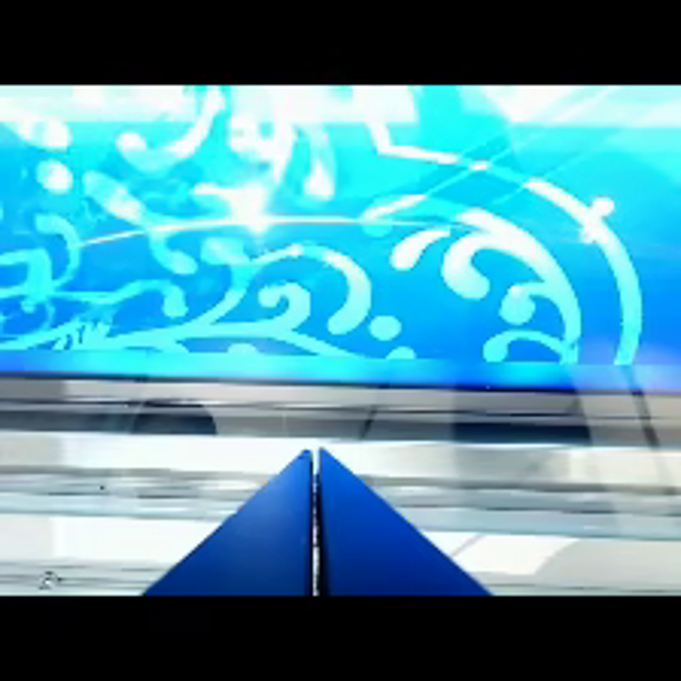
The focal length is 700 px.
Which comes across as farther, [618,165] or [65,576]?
[65,576]

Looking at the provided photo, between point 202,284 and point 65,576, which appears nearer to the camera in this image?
point 202,284

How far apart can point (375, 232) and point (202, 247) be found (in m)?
0.067

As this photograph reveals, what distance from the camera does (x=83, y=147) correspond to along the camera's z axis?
24.5cm

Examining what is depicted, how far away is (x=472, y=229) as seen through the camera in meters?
0.259

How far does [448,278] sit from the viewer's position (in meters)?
0.274

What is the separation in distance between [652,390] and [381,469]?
0.127m

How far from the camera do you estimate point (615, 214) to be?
0.252m

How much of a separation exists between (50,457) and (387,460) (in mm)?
173

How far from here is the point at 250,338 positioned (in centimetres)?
30.1

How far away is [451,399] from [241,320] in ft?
0.337

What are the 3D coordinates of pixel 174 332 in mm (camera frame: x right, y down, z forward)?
(-52, -20, 301)

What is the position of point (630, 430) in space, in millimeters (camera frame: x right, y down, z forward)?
(157, 24, 327)

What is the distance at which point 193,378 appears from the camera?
319mm

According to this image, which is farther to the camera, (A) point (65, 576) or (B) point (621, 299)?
(A) point (65, 576)

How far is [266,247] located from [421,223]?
0.059m

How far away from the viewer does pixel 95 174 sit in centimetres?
25.2

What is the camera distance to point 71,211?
0.862ft

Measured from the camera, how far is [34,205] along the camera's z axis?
0.859 feet

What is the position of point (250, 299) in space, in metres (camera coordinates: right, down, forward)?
(-0.019, -0.032, 0.287)

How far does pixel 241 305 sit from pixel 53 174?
86 mm
